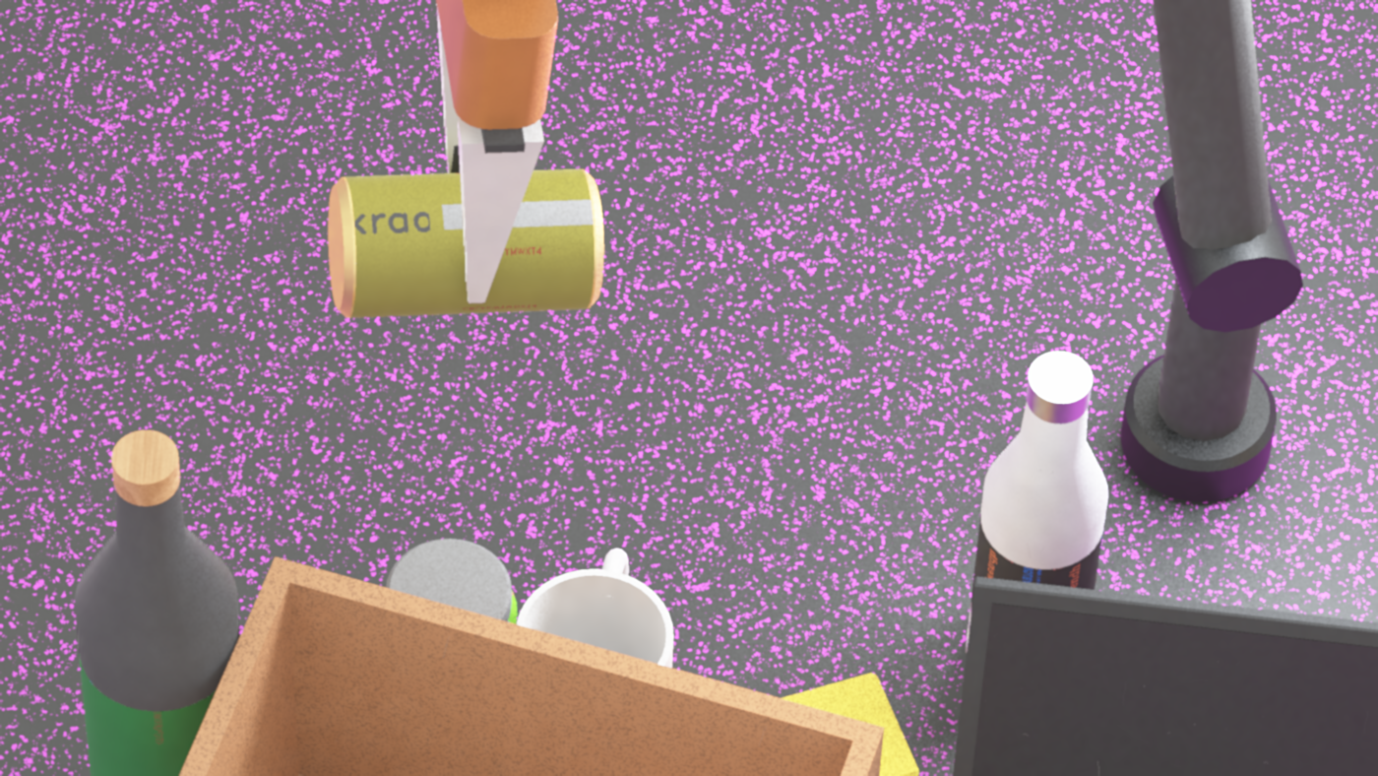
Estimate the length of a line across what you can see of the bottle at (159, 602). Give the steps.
Real span ≈ 7.6 cm
Edges: (74, 608), (237, 598)
Span in pixels = √((237 - 74)² + (608 - 598)²) = 163 px
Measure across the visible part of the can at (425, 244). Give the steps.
Real span ≈ 12.9 cm
Edges: (328, 248), (603, 238)
Span in pixels = √((603 - 328)² + (248 - 238)²) = 275 px
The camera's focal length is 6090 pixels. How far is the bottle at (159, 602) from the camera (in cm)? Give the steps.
Distance from the camera = focal length · real span / span in pixels = 6090 · 7.6 / 163 = 284.0 cm
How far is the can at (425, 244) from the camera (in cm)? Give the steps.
Distance from the camera = focal length · real span / span in pixels = 6090 · 12.9 / 275 = 285.7 cm
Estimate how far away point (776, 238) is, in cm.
320.7
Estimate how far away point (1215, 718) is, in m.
2.858
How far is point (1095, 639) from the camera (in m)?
2.842
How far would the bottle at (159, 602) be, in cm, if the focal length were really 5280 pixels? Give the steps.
Distance from the camera = focal length · real span / span in pixels = 5280 · 7.6 / 163 = 246.2 cm
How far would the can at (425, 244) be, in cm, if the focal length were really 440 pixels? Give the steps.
Distance from the camera = focal length · real span / span in pixels = 440 · 12.9 / 275 = 20.6 cm
